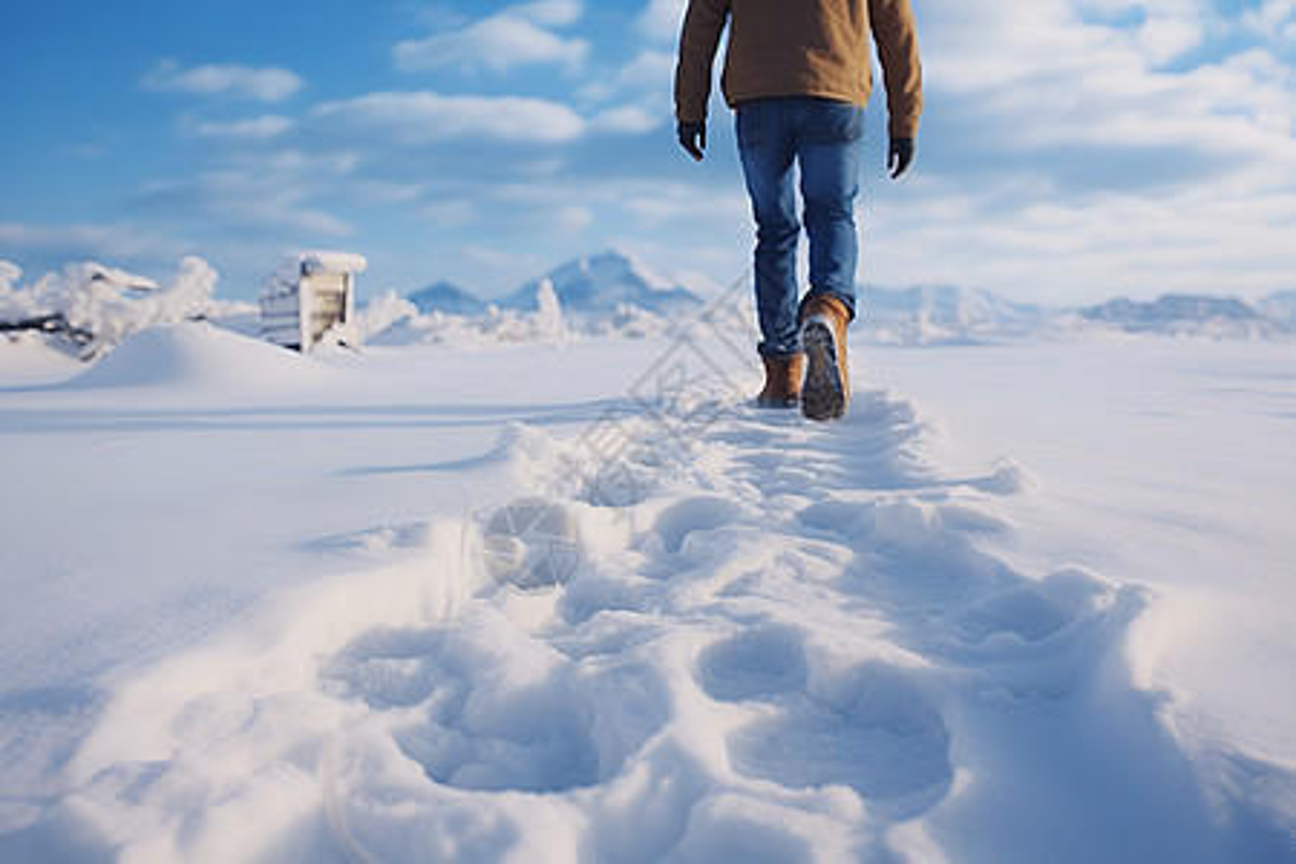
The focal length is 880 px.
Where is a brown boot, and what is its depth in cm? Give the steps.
Location: (825, 358)
Edges: (825, 295), (825, 419)
Size in pixels = 419 - 295 = 124 px
Physical size: about 32.6 cm
Depth = focal length * physical size / size in pixels = 880 * 32.6 / 124 = 231.4 cm
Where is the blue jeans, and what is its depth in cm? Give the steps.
Location: (779, 205)
Edges: (796, 352), (804, 96)
Size in pixels = sqrt((804 - 796)^2 + (352 - 96)^2) = 256 px
Physical size: about 74.0 cm
Depth = focal length * physical size / size in pixels = 880 * 74.0 / 256 = 254.4 cm
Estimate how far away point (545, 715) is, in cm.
106.4
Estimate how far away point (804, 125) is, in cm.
251.4
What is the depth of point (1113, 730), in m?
0.978
